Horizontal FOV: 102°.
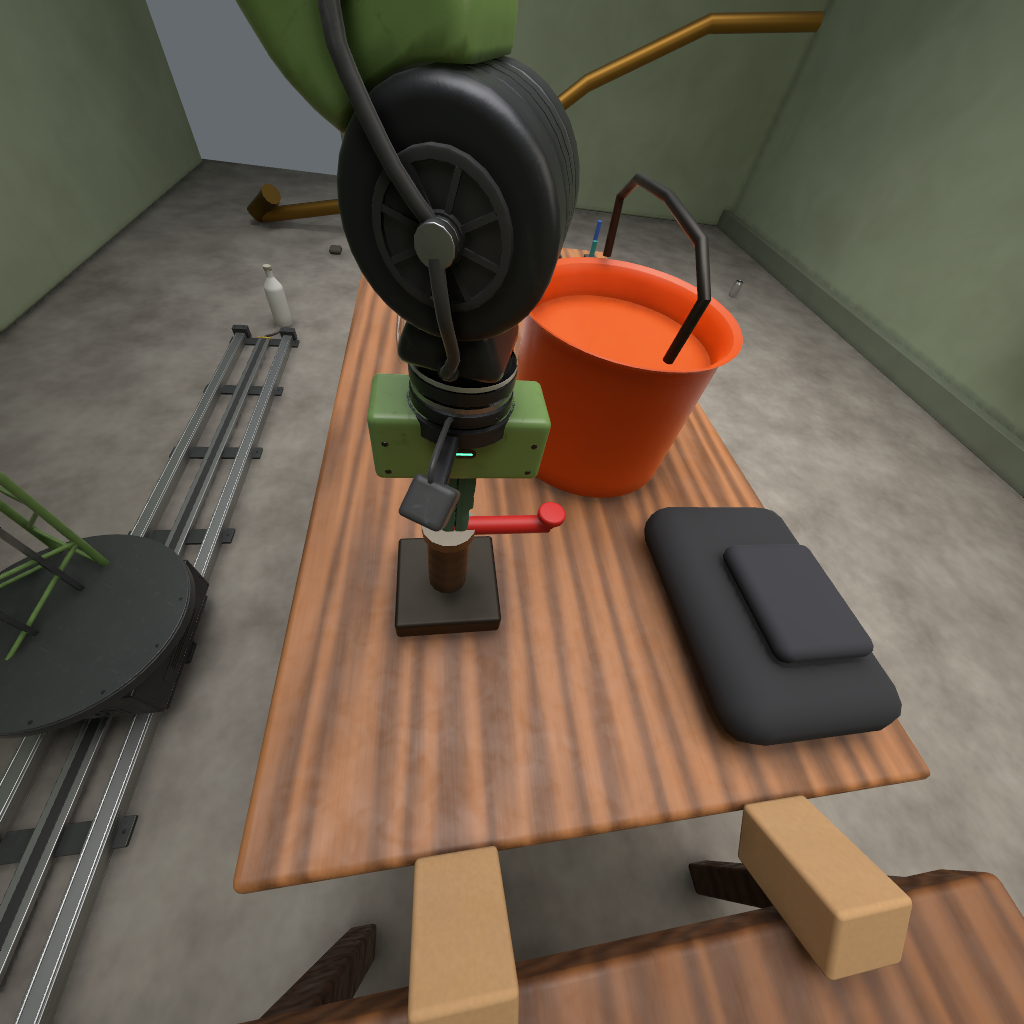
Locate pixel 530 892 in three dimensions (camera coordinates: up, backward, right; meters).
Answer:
(-0.908, -0.985, 0.044)

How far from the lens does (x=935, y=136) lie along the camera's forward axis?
105.63 inches

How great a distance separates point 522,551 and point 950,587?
2140 millimetres

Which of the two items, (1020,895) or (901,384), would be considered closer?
(1020,895)

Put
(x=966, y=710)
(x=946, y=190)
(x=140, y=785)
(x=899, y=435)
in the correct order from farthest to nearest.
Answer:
1. (x=946, y=190)
2. (x=899, y=435)
3. (x=966, y=710)
4. (x=140, y=785)

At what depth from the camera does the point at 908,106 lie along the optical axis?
283.1 cm

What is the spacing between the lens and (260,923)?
2.938 ft

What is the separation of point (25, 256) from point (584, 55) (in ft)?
13.680

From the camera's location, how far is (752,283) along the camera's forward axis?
365.8 centimetres

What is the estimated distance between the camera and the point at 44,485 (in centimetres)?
148.2

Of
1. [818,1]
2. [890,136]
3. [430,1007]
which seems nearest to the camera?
[430,1007]

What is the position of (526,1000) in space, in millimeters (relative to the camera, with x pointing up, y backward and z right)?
(-471, -398, 14)

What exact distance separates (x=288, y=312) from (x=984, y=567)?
11.906ft

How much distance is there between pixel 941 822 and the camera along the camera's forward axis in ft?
3.925

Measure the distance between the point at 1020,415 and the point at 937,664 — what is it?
1.874 m

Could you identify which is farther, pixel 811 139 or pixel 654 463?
pixel 811 139

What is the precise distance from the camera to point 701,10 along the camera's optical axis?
3.314 metres

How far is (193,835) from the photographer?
0.967m

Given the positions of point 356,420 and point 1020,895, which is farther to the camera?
point 1020,895

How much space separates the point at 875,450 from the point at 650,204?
3575 millimetres

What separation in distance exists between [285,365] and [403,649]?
201.3 centimetres

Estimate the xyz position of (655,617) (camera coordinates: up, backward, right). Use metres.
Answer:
(-0.172, -0.672, 0.234)

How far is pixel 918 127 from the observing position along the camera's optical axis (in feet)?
9.106
